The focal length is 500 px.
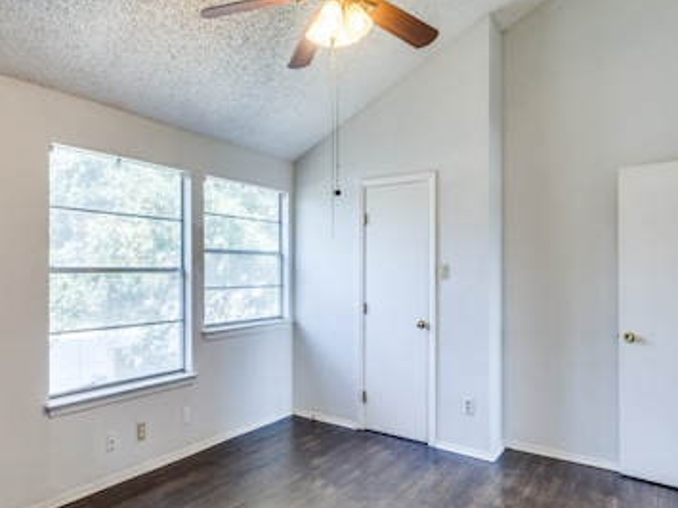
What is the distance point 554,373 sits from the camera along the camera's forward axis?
3.92m

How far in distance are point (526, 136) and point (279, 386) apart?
294 centimetres

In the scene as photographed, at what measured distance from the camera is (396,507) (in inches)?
117

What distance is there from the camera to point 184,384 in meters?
3.54

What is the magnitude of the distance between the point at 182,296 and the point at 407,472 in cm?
204

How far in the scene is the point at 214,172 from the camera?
3.92 meters

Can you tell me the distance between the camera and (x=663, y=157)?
3.64 m

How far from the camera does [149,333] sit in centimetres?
340

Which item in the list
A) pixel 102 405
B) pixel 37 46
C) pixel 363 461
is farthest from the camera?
pixel 363 461

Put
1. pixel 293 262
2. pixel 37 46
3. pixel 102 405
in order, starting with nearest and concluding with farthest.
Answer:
pixel 37 46 < pixel 102 405 < pixel 293 262

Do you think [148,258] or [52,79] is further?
[148,258]

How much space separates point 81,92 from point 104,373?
69.9 inches

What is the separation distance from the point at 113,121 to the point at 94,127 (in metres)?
0.15

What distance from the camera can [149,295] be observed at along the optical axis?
3.39 metres

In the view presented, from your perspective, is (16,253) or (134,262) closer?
(16,253)

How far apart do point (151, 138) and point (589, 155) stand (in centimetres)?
311

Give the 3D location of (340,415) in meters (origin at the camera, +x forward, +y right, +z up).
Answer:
(4.45, -0.02, -1.45)

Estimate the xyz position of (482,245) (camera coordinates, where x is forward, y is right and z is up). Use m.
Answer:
(3.80, 1.00, 0.05)

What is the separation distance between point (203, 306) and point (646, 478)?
3.23 m

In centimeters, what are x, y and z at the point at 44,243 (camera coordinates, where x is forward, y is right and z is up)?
(270, -172, 6)

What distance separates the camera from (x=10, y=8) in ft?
7.24

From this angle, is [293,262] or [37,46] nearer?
[37,46]

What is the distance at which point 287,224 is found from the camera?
15.6ft
